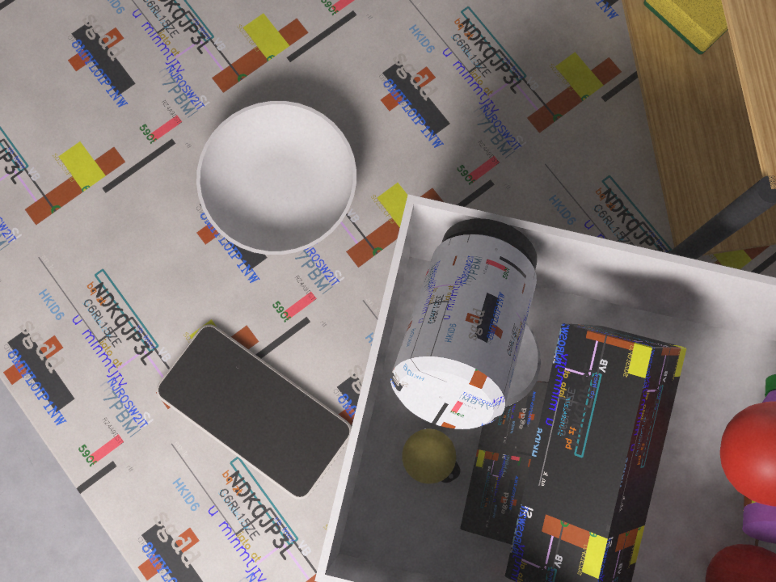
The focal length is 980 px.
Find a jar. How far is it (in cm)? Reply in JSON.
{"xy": [467, 326], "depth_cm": 59.9}
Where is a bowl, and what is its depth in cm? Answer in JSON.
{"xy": [276, 178], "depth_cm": 84.1}
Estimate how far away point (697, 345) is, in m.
0.815
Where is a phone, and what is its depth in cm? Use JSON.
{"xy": [255, 411], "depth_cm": 80.1}
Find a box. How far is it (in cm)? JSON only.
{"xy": [595, 457], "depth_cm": 65.0}
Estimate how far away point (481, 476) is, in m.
0.749
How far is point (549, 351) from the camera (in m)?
0.814
